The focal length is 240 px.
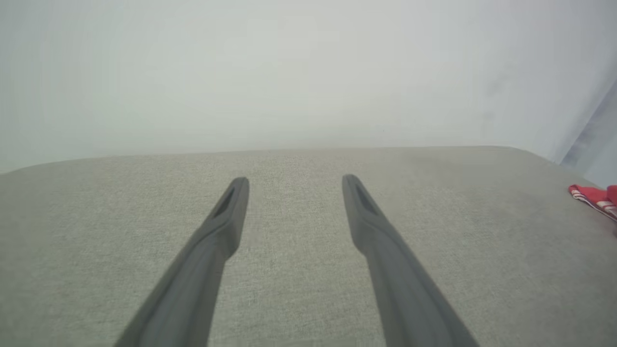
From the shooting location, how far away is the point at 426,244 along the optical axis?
0.851 ft

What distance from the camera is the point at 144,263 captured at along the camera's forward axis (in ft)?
0.713

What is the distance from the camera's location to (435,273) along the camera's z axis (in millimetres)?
228

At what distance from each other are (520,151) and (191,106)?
759 mm

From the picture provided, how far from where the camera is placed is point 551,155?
877 mm

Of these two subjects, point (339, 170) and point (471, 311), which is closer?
point (471, 311)

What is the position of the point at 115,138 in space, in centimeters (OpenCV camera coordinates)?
(-45.6, -6.2, 55.4)

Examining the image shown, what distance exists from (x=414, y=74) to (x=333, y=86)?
218mm

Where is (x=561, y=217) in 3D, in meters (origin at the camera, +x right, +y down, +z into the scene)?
(0.360, 0.075, 0.318)

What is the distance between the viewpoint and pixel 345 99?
23.97 inches

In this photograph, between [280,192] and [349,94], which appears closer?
[280,192]

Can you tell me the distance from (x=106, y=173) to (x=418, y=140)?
0.746m

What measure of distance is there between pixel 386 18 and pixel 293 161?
1.331ft

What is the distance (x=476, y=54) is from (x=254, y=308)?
77.1 centimetres

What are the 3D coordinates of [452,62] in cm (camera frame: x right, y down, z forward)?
(38.4, -26.9, 61.6)

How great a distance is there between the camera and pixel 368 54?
0.565 meters

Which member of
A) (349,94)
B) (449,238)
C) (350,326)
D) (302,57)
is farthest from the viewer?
(349,94)

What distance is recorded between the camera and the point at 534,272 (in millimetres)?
237

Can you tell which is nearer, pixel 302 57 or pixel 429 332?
pixel 429 332

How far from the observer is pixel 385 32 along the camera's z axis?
54.7cm

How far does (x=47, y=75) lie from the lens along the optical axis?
46.7 centimetres

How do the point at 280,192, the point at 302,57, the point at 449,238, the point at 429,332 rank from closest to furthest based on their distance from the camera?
the point at 429,332, the point at 449,238, the point at 280,192, the point at 302,57

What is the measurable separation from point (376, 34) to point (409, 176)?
360mm
